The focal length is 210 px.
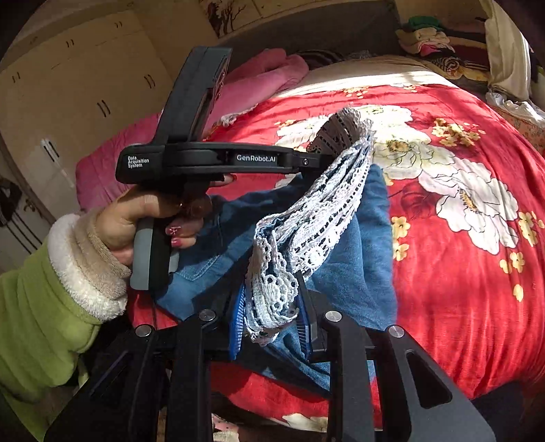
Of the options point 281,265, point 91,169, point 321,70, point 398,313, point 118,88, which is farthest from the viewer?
point 118,88

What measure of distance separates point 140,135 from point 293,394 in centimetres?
82.0

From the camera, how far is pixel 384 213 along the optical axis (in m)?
0.17

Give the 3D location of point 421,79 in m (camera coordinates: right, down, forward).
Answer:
(0.578, -0.551, 0.522)

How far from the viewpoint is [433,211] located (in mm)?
171

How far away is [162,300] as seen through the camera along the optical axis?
211 millimetres

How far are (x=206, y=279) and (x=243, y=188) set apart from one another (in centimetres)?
16.2

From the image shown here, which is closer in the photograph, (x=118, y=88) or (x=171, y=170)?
(x=171, y=170)

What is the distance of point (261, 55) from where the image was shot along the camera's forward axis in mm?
1179

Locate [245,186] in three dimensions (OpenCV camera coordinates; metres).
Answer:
(-0.043, -0.055, 0.333)

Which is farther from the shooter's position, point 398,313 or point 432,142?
point 432,142

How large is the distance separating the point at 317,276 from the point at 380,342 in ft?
0.33

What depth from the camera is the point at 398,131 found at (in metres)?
0.30

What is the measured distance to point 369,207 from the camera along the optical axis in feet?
0.59

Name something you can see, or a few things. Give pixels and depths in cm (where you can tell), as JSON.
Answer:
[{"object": "pink blanket", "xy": [265, 79], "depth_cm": 82.8}, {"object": "red flowered bedspread", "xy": [460, 272]}, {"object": "white lace hem", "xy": [326, 210]}, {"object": "green sleeve", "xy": [45, 318]}, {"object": "blue denim pants", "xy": [358, 245], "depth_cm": 16.4}]

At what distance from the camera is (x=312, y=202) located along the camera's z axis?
0.423 feet

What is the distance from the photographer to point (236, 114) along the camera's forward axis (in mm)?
659

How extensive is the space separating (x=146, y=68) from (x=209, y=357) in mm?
3209
